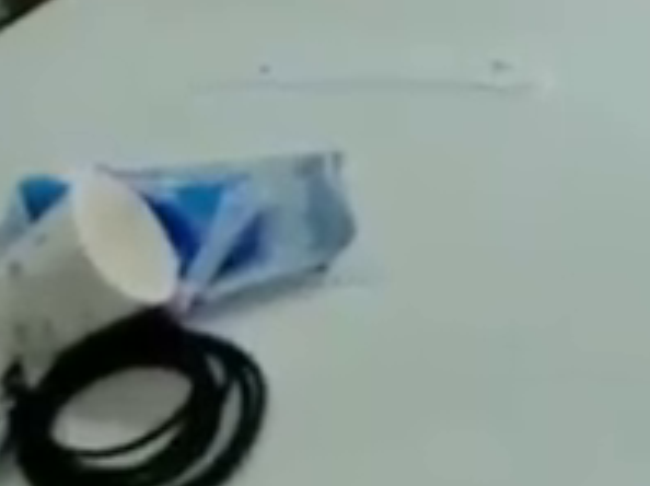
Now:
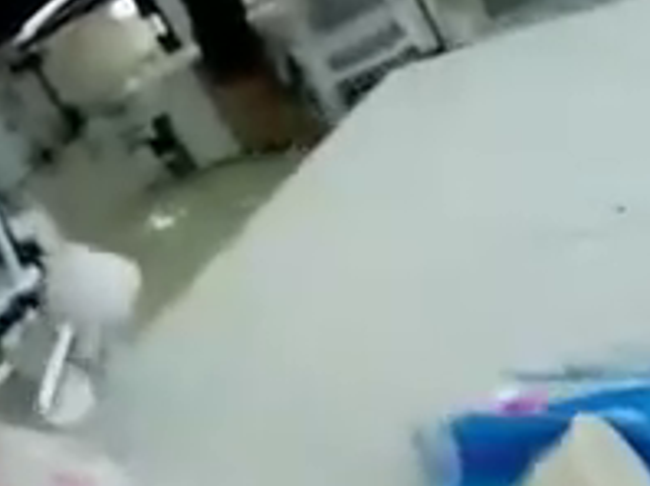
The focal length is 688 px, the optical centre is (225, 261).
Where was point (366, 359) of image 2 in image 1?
[9, 163]
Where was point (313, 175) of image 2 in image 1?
[34, 21]
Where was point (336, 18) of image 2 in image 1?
out of view
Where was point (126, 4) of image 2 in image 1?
out of view
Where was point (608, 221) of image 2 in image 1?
[251, 78]
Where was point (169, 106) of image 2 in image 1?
out of view
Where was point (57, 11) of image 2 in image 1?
out of view
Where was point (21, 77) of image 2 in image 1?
out of view
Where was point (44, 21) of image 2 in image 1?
out of view
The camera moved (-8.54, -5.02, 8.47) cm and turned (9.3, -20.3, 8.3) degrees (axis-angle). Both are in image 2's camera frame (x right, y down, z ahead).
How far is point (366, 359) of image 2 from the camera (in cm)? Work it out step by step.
Match in image 1: (9, 163)
Lens distortion: too large to triangulate
Estimated depth ≈ 50.4 cm
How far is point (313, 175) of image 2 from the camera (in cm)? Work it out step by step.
Match in image 1: (34, 21)
Lens distortion: too large to triangulate
Estimated depth ≈ 93.5 cm
